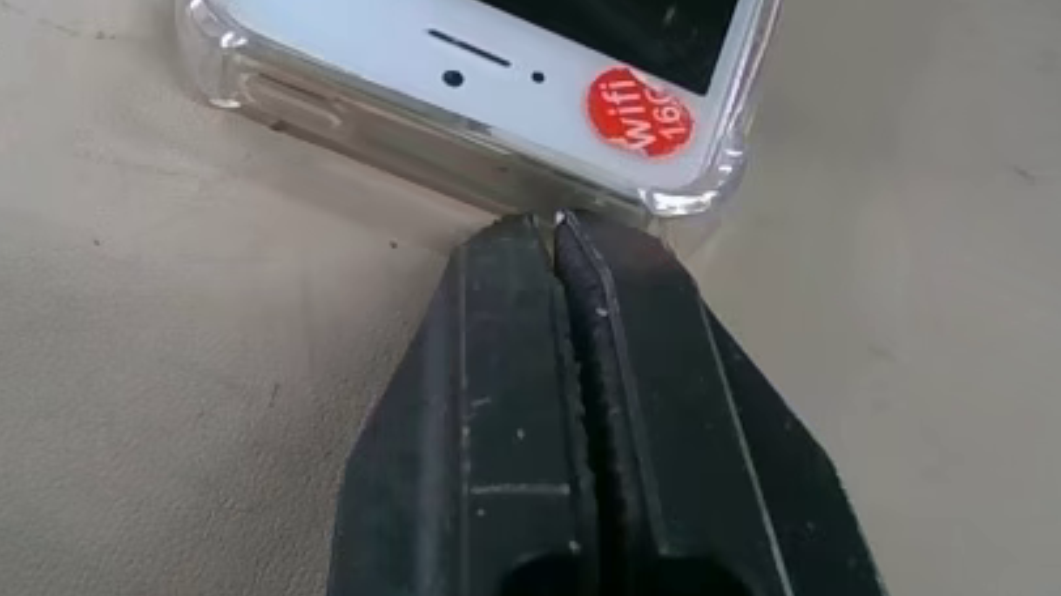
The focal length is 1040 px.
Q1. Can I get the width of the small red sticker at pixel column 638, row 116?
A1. 0.4 in

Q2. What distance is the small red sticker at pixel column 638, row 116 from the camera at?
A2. 4.2 in

